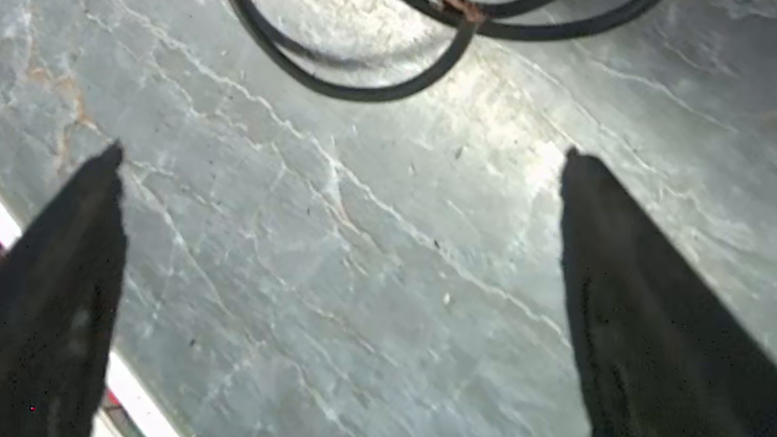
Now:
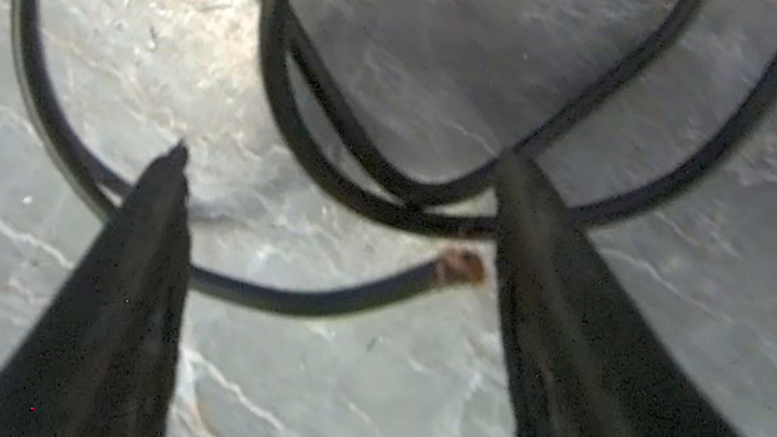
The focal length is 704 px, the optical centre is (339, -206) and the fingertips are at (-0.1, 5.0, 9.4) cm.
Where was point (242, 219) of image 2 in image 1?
[362, 61]
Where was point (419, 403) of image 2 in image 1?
[497, 199]
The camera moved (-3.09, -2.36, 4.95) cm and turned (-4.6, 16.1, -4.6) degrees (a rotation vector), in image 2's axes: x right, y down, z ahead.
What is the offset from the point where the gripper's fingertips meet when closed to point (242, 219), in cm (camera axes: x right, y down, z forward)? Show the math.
Match in image 1: (362, 61)
Lens distortion: small
Corrected for the turn = (362, 61) rotated by (4.6, -16.1, 4.6) degrees = (143, -1)
Parallax in y = -1 - 219 = -220 px
Pixels from centre = -1 - (-206) = 205 px
Depth = (focal length * move down - pixels from centre * move ahead) / parallax = (704 * (-2.36) - 205 * 4.95) / (-220) = (-1661.44 - 1014.75) / (-220) = -2676.19 / (-220) = 12.2 cm
Right of the camera ≈ -1.7 cm
Down from the camera ≈ 6.9 cm
Offset = (right, down, depth) - fingertips = (-1.7, 6.9, 12.2) - (-0.1, 5.0, 9.4) = (-1.6, 1.9, 2.8) cm
Would closing now pinch that exact spot? no
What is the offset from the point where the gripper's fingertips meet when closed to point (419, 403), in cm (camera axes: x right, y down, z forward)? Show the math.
Match in image 1: (497, 199)
Lens distortion: small
Corrected for the turn = (497, 199) rotated by (4.6, -16.1, 4.6) degrees = (266, 124)
Parallax in y = 124 - 403 = -279 px
Pixels from centre = 124 - (-206) = 330 px
Depth = (focal length * move down - pixels from centre * move ahead) / parallax = (704 * (-2.36) - 330 * 4.95) / (-279) = (-1661.44 - 1633.5) / (-279) = -3294.94 / (-279) = 11.8 cm
Right of the camera ≈ 1.3 cm
Down from the camera ≈ 9.6 cm
Offset = (right, down, depth) - fingertips = (1.3, 9.6, 11.8) - (-0.1, 5.0, 9.4) = (1.4, 4.6, 2.4) cm
Would closing now pinch that exact spot? no
